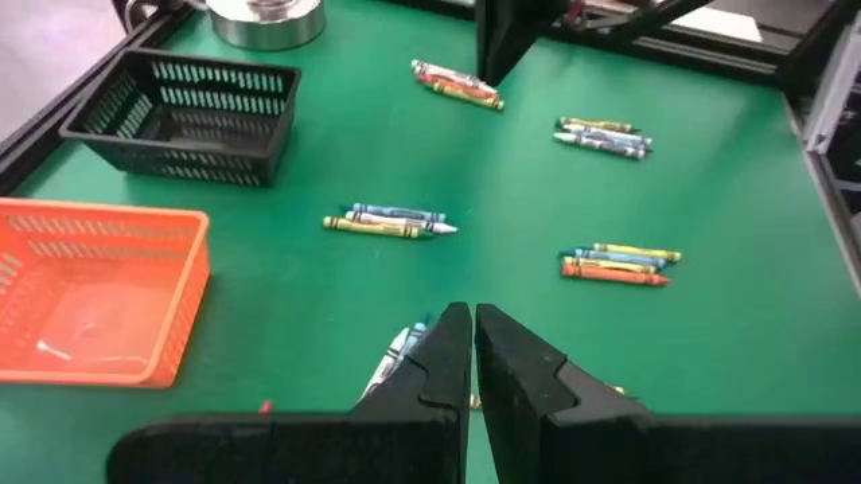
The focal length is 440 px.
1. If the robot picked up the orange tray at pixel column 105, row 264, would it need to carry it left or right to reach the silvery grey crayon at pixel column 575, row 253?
right
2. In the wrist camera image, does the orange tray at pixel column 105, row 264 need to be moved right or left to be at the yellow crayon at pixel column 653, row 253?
right
